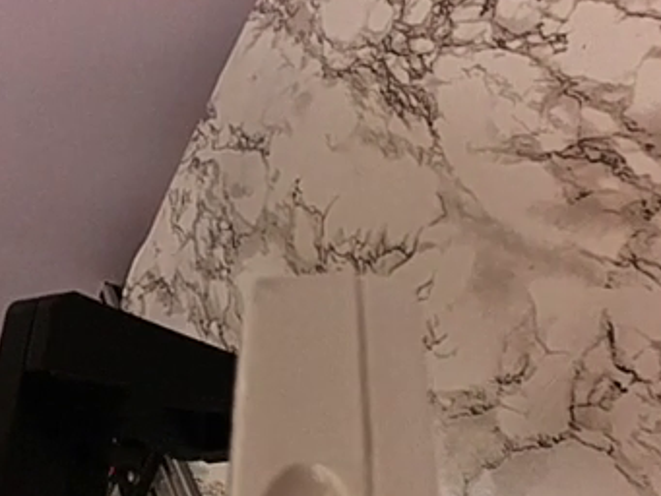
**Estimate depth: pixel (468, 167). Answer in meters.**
0.336

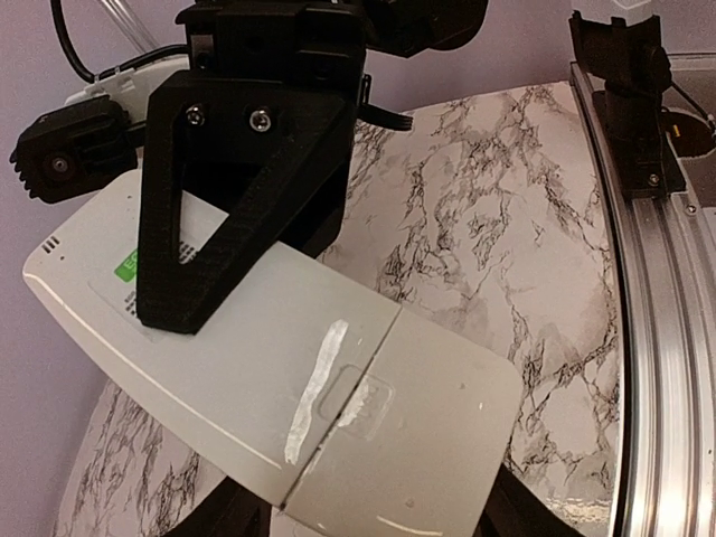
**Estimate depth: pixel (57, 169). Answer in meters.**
0.115

